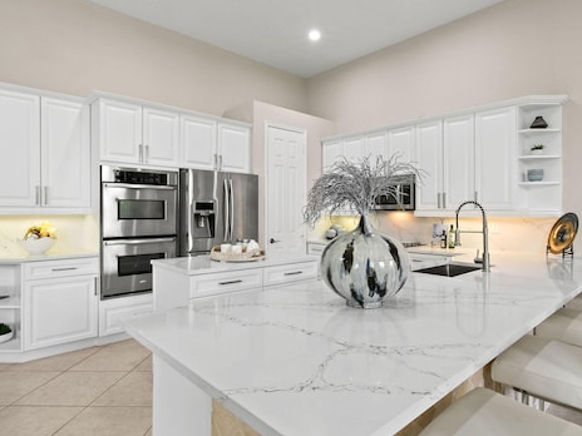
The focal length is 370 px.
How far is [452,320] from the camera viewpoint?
45.7 inches

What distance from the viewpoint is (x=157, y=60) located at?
4600 millimetres

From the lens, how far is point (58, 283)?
11.3ft

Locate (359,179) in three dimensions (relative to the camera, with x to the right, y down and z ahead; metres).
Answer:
(0.25, -0.14, 1.33)

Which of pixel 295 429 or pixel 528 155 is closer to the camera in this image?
pixel 295 429

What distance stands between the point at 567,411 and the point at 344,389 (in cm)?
237

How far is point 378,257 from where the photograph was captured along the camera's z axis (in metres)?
1.25

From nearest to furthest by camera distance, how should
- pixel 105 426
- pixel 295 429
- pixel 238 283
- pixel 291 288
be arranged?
pixel 295 429 < pixel 291 288 < pixel 105 426 < pixel 238 283

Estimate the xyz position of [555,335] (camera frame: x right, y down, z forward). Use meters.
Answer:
(1.40, 0.62, 1.87)

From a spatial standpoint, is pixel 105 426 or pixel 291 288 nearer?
pixel 291 288

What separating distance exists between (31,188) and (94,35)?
182 cm

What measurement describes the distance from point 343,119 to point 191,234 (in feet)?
9.65

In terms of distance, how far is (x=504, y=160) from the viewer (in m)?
3.50

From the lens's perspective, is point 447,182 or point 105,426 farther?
point 447,182

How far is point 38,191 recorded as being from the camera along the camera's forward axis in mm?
3587

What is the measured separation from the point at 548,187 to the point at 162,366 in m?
3.77

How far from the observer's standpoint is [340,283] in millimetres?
1310

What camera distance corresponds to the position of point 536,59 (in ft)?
11.8

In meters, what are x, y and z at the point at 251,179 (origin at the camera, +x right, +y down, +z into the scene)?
(-0.48, -0.47, 4.63)

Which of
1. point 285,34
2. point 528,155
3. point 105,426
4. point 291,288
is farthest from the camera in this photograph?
point 285,34

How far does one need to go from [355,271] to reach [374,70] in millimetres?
4575

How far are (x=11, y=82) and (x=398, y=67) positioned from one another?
4277 mm

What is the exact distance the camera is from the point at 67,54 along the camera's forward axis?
13.1 ft
